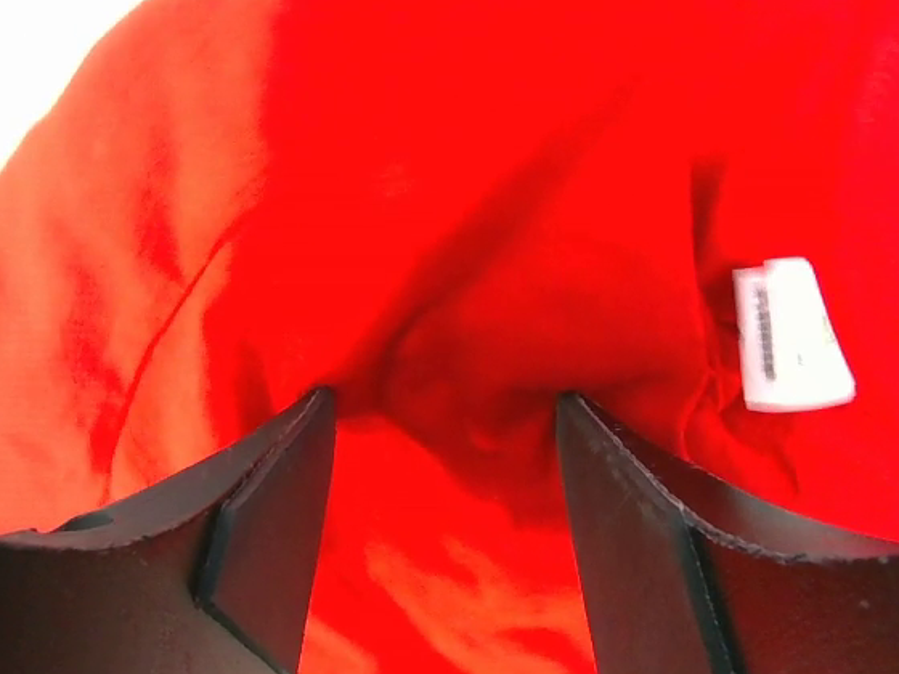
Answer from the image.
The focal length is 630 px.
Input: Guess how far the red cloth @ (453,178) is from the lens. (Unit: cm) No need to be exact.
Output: The camera is 12 centimeters from the red cloth @ (453,178).
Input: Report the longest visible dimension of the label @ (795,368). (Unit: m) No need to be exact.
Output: Around 0.03 meters, longest side.
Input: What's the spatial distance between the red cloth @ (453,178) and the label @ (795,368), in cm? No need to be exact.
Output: Around 8 centimeters, point to point.
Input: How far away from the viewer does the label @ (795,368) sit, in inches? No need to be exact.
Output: It's 5 inches away.
